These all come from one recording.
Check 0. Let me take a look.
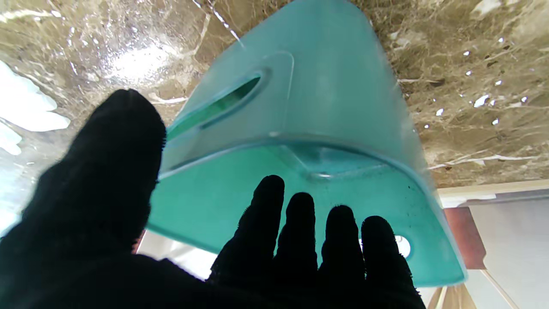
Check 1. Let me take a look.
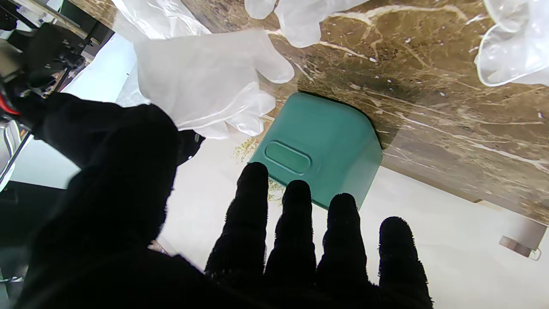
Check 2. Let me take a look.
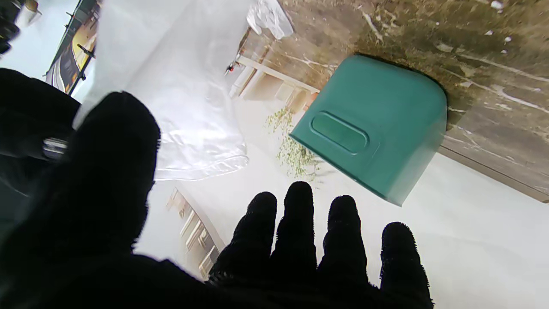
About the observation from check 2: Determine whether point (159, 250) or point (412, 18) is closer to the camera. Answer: Point (412, 18)
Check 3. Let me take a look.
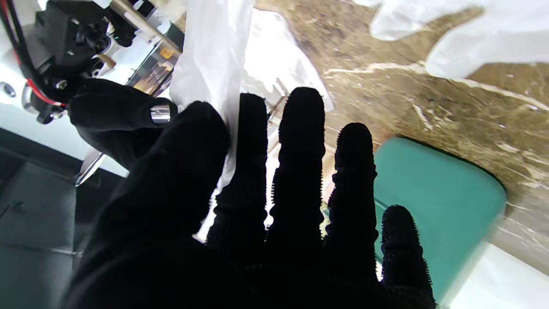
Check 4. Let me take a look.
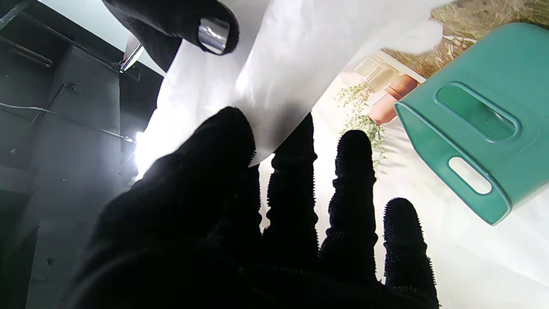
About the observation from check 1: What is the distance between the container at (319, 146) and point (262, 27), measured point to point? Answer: 0.161 metres
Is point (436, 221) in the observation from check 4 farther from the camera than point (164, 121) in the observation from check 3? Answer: Yes
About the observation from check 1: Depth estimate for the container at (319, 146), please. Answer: 0.322 metres
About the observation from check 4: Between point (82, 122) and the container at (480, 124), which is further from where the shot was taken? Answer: Point (82, 122)
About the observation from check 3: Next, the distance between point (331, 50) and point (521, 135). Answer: 0.178 metres
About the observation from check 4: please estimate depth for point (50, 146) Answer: 2.304 metres
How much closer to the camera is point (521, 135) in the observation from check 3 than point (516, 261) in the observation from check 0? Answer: 0.150 metres
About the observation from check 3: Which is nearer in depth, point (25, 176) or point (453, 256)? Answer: Point (453, 256)
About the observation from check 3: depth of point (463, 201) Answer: 0.236 metres
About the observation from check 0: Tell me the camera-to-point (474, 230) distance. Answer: 0.368 metres
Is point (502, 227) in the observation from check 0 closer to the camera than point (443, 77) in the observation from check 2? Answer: No
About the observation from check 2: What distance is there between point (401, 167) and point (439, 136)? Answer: 0.131 metres
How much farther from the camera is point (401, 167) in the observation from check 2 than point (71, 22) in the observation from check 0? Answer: 0.073 metres
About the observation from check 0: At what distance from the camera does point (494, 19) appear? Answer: 0.167 metres
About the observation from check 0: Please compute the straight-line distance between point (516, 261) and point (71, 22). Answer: 0.595 metres
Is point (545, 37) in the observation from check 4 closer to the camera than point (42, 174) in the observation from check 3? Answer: Yes
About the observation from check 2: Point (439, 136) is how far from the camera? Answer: 0.350 metres
